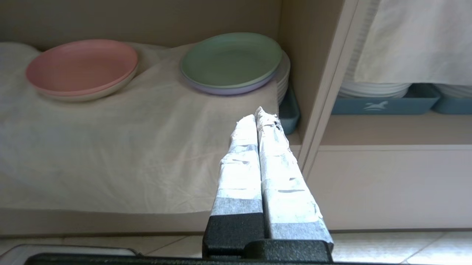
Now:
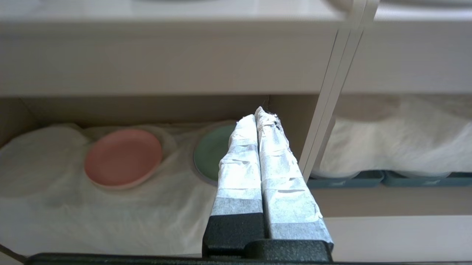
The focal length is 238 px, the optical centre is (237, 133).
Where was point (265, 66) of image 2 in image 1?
out of view
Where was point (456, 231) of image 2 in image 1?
out of view
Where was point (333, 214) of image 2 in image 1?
[374, 142]
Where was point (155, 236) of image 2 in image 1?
[126, 174]
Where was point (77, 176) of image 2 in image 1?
[18, 89]
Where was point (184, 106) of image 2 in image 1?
[172, 22]
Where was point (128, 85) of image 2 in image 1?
out of view
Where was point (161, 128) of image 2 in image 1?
[140, 44]
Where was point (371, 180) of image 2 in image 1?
[423, 101]
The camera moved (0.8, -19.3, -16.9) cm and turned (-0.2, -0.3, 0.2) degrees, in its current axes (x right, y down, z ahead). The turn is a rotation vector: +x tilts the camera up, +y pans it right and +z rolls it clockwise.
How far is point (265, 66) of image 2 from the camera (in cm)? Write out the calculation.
In image 1: out of view, so can't triangulate
Estimated depth ≈ 29.1 cm
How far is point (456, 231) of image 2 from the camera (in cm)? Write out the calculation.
In image 1: out of view, so can't triangulate
Estimated depth ≈ 66.4 cm
